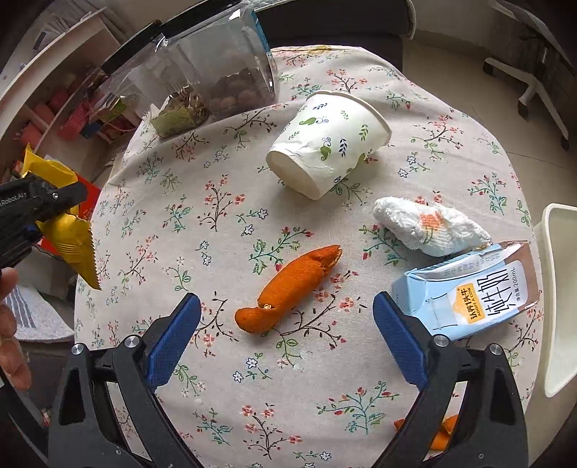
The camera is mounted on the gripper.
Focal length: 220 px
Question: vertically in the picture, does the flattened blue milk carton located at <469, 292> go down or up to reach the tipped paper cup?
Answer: Up.

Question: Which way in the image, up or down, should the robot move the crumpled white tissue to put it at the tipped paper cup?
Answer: Up.

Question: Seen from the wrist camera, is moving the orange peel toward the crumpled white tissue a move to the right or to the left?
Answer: Right.

